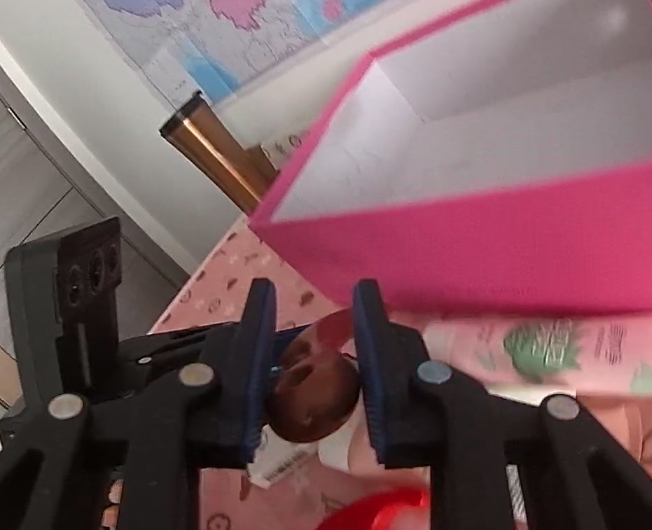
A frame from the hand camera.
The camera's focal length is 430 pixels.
[INFO] pixel (4, 125) minus pixel (578, 97) depth: 84.8 centimeters.
[INFO] less depth (pixel (572, 275) vs pixel (124, 129)): Pixel (572, 275).
[INFO] pixel (222, 115)/pixel (311, 148) closer to camera: Pixel (311, 148).
